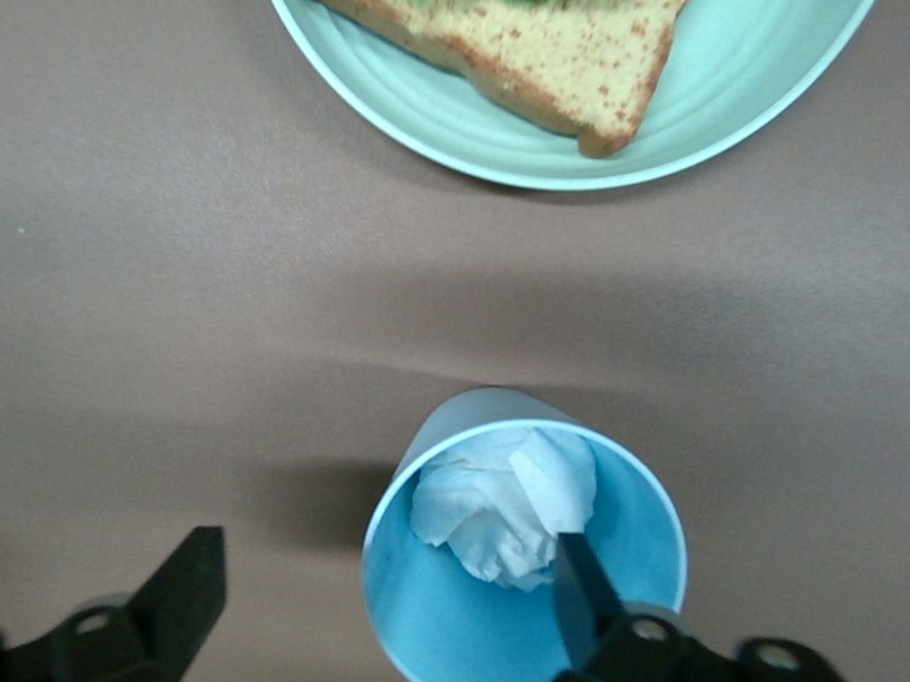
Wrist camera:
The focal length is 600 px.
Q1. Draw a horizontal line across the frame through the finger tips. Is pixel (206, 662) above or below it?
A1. below

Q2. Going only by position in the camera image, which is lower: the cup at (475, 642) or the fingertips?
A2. the cup at (475, 642)

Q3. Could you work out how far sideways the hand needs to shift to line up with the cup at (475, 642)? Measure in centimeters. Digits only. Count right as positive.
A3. 2.4

